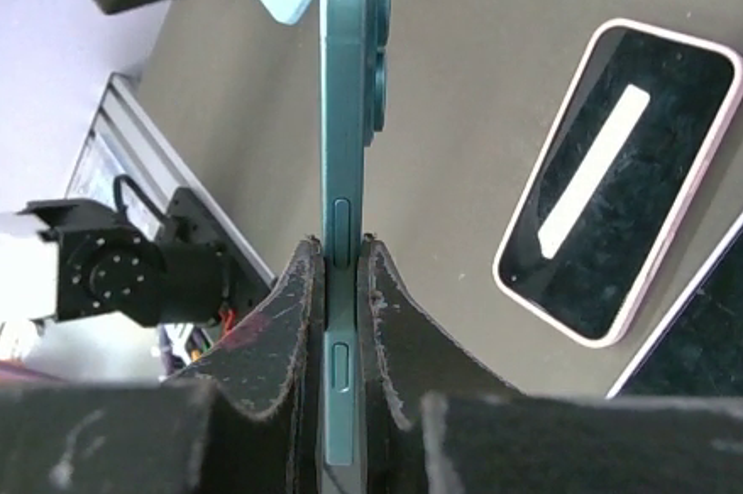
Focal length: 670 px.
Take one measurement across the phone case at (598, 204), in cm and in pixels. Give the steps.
True size: about 15.1 cm
Opposite edges: (543, 318), (683, 34)
Size in the image = sqrt((683 - 543)^2 + (318 - 34)^2) = 317 px
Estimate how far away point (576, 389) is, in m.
0.33
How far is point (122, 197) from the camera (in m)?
0.67
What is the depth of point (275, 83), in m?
0.53
